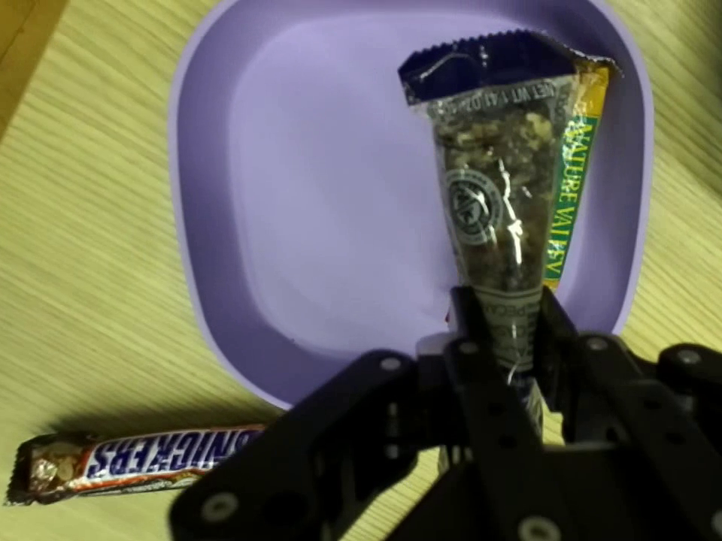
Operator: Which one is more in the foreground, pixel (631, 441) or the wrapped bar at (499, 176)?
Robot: pixel (631, 441)
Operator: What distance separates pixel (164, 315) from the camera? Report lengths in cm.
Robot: 26.6 centimetres
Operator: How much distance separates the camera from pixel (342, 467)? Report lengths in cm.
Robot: 10.4 centimetres
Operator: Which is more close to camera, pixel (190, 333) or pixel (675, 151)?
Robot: pixel (675, 151)
